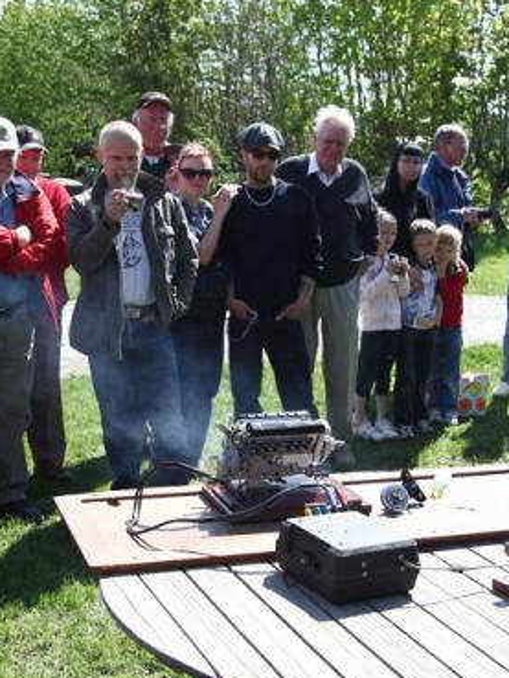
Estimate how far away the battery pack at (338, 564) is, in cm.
285.9
